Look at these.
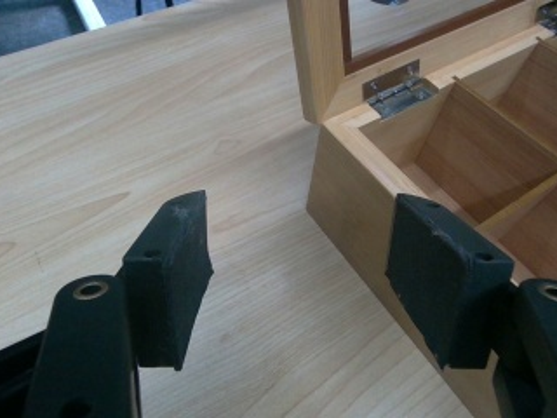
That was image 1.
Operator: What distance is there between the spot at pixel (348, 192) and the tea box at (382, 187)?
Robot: About 2.7cm, straight-line.
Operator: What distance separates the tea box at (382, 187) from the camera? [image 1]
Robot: I'd say 16.1cm.
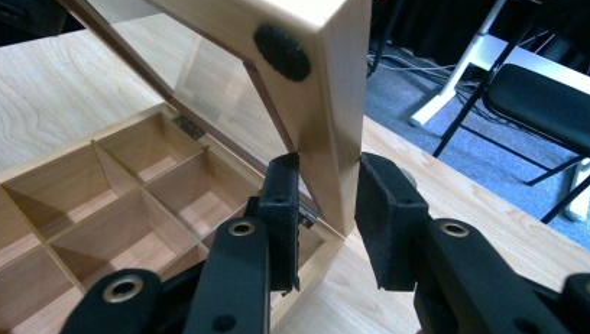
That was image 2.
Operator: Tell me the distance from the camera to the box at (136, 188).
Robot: About 24.9cm.
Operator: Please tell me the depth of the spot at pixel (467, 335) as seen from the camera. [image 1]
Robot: 7.9cm.
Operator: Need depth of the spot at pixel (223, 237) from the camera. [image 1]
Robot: Maybe 22.6cm.
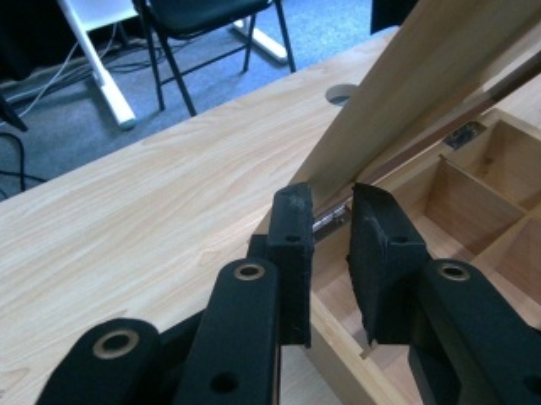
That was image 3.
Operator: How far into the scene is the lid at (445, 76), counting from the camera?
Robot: Approximately 6.8cm.
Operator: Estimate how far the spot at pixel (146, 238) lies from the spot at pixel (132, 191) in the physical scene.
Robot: roughly 6.6cm
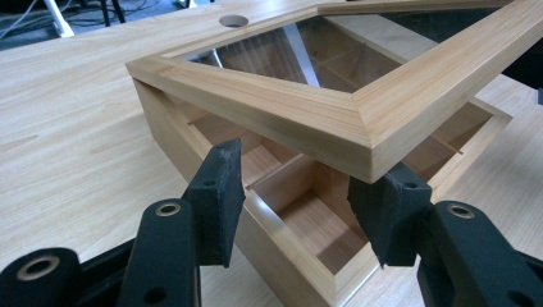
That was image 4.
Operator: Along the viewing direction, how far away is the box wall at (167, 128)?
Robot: The camera is 22.0cm from the box wall at (167, 128).
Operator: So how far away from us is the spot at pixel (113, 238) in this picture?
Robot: Around 21.7cm.
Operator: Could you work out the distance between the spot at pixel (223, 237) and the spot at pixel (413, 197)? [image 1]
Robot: approx 14.3cm
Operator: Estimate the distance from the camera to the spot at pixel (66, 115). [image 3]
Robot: The depth is 162.7cm.
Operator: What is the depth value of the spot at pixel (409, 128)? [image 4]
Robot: Around 7.8cm.
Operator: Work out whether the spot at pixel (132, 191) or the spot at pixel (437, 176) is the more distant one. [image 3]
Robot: The more distant is the spot at pixel (132, 191).
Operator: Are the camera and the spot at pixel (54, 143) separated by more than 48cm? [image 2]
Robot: No
